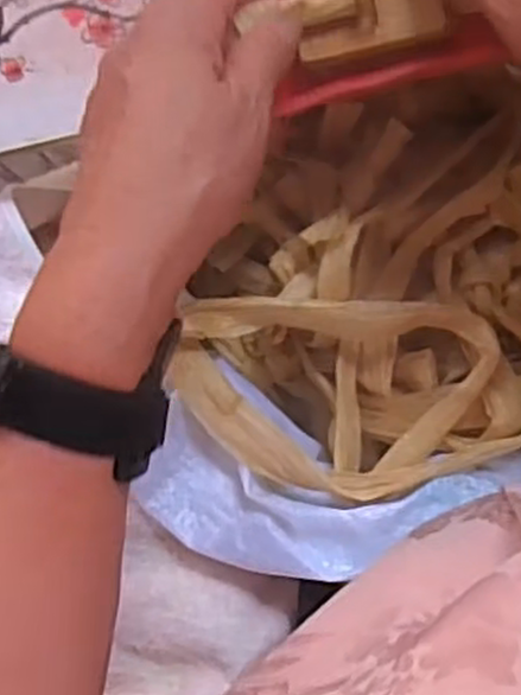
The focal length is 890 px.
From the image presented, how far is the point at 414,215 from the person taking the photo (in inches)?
16.86

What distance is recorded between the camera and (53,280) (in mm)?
286

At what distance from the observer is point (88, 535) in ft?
0.957

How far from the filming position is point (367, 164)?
0.415m

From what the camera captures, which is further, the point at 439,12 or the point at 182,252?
the point at 439,12

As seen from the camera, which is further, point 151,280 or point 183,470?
point 183,470

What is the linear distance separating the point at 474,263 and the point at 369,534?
0.142 meters

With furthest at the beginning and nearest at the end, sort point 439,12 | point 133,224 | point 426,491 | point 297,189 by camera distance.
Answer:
point 297,189
point 426,491
point 439,12
point 133,224

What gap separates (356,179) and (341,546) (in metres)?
0.166

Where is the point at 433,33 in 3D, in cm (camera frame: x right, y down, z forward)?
(6.8, -12.4, 33.6)

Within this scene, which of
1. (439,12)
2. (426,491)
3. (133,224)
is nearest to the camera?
(133,224)

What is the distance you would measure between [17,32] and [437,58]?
19.1cm

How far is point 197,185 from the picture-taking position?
0.930 ft

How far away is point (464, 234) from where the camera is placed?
43.1 cm

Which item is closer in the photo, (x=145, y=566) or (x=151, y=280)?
(x=151, y=280)

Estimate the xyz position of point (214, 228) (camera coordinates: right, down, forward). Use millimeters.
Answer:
(-15, -39, 291)

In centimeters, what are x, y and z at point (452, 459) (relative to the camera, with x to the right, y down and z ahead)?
(8.6, 4.9, 39.4)

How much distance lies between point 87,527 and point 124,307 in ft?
0.232

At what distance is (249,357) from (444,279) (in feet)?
0.362

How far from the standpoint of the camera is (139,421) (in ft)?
0.990

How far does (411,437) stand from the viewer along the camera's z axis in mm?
405

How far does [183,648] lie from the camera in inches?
16.33
